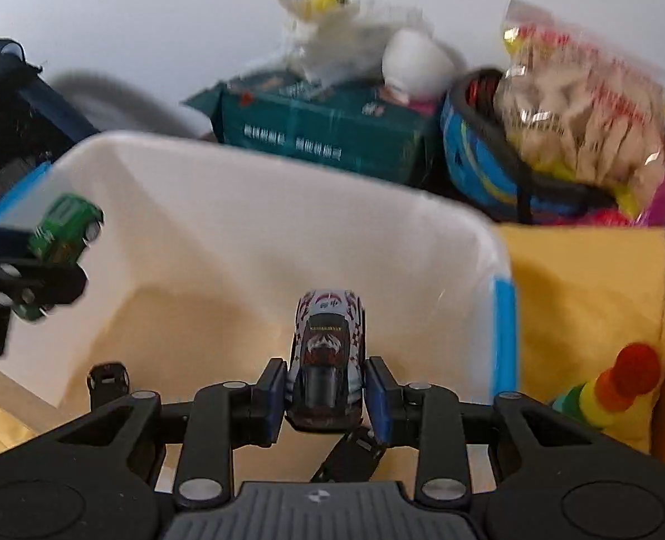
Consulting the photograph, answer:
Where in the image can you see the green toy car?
[66,229]

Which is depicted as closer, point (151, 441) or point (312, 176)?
point (151, 441)

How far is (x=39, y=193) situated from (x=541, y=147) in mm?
414

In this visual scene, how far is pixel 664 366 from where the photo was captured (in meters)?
0.272

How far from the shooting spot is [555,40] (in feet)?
1.275

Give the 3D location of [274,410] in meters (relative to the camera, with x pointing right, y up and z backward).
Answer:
(-0.015, -0.037, -0.104)

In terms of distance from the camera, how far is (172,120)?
760 mm

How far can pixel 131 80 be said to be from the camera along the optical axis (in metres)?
0.725

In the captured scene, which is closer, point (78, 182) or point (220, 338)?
point (78, 182)

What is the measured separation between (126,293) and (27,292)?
0.181 meters

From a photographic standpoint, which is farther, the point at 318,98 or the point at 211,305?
the point at 318,98

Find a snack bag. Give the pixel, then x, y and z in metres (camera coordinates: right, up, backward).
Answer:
[581,114], at (0.242, 0.151, -0.331)

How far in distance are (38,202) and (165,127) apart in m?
0.665

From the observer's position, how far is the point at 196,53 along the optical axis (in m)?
0.638

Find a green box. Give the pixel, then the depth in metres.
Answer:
(325, 131), 0.442 metres

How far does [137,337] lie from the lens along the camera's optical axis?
0.939 feet

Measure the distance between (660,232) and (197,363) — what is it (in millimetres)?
396

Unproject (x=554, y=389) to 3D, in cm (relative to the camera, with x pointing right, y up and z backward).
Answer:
(17.0, -9.1, -27.6)

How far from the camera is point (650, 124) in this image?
307 millimetres

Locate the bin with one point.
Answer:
(275,209)

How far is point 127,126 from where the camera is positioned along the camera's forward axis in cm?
81.5

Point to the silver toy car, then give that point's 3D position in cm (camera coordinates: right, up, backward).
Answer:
[329, 354], at (-0.1, -2.8, -13.4)
